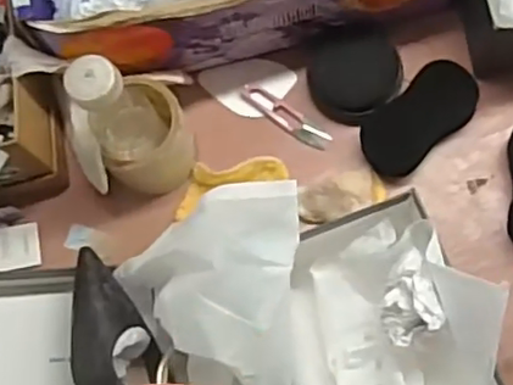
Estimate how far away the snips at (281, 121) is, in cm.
71.9
